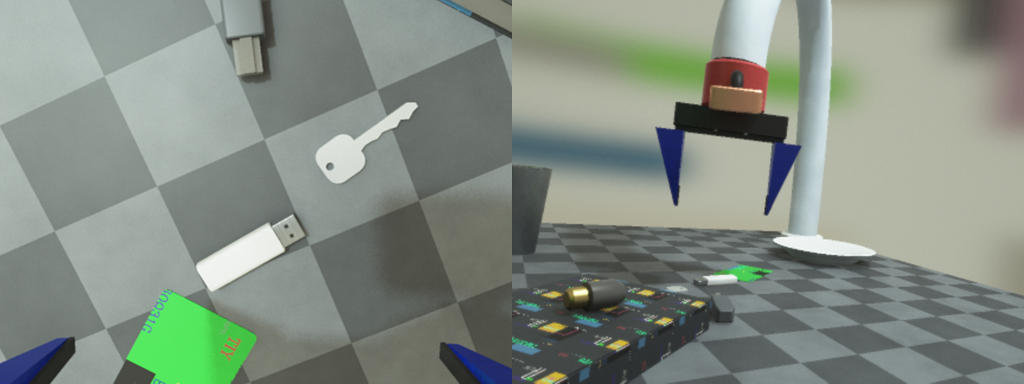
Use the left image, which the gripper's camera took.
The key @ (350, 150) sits 191 millimetres from the camera.
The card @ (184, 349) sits 210 millimetres from the camera.
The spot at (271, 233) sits 192 millimetres from the camera.
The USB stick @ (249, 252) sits 193 millimetres from the camera.
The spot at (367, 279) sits 205 millimetres from the camera.
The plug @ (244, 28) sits 171 millimetres from the camera.
